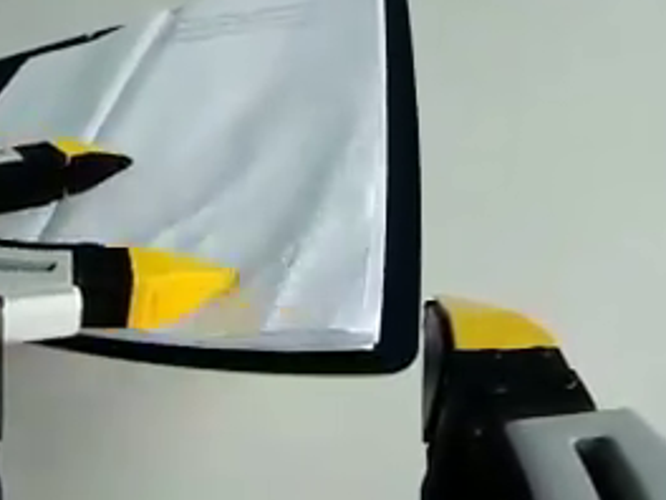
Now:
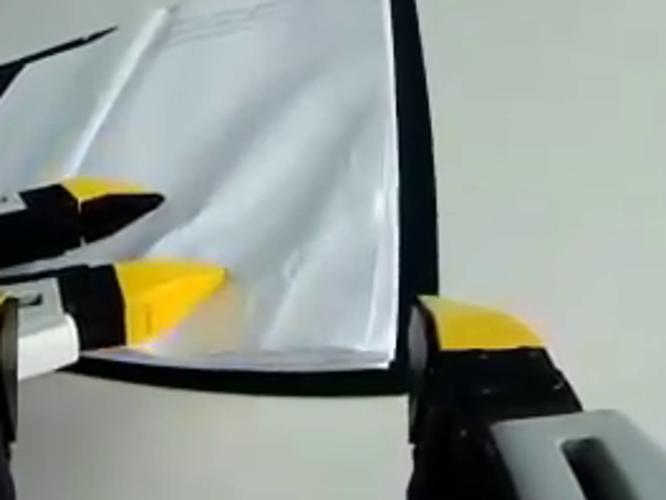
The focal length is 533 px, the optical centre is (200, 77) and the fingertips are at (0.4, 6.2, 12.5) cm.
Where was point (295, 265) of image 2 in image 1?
[291, 256]
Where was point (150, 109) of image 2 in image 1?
[152, 107]
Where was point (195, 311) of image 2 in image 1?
[199, 305]
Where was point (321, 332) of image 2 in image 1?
[315, 316]
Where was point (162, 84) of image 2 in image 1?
[165, 83]
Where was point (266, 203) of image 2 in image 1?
[265, 197]
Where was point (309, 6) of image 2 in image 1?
[308, 14]
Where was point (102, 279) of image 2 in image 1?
[113, 259]
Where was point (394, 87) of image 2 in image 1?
[386, 94]
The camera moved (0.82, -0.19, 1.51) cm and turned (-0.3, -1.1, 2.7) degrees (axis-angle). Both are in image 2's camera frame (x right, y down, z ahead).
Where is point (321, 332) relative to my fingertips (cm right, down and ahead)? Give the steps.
Same point in image 1: (315, 316)
Lens distortion: too large to triangulate
Depth ≈ 16.1 cm
Right of the camera ≈ 4.1 cm
Down from the camera ≈ 8.5 cm
From the fingertips = (right, down, depth) - fingertips = (4.1, 8.5, 16.1) - (0.4, 6.2, 12.5) = (3.7, 2.3, 3.6) cm
Would closing now pinch that exact spot? no
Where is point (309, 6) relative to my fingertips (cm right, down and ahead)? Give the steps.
Same point in image 1: (308, 14)
Lens distortion: small
With the camera's turn undone = (308, 14) rotated by (0.3, 1.1, -2.7) degrees = (316, 6)
Parallax in x = 316 - 309 = 7 px, too small to triangulate
Depth ≈ 35.1 cm
Right of the camera ≈ 7.3 cm
Down from the camera ≈ -4.8 cm
From the fingertips = (right, down, depth) - fingertips = (7.3, -4.8, 35.1) - (0.4, 6.2, 12.5) = (6.9, -11.0, 22.6) cm
Would closing now pinch that exact spot? no
